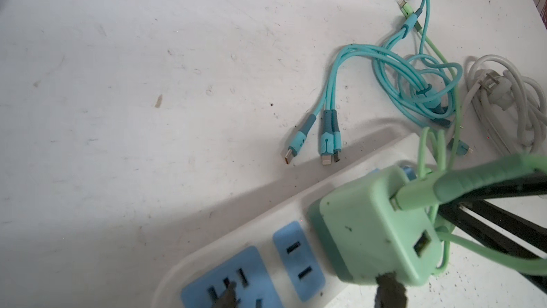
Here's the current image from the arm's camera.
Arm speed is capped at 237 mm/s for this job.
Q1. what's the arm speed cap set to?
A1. 237 mm/s

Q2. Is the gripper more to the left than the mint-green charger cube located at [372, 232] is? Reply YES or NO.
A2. YES.

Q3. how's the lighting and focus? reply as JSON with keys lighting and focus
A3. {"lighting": "soft and fairly even, with mild shadows", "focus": "slightly soft but objects are recognisable"}

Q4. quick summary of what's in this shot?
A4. A white power strip with blue socket panels and a mint-green charger sits on a scuffed white surface, with teal and white cables bundled nearby.

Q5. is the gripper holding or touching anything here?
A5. I can't tell for sure; dark parts at the edges are close to the charger and power strip, but no clear grasp is visible.

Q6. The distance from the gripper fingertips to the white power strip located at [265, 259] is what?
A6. 26 mm.

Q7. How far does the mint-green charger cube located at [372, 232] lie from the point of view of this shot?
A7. 102 mm.

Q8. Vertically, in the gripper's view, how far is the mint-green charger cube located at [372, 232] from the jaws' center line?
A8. Up 18 mm.

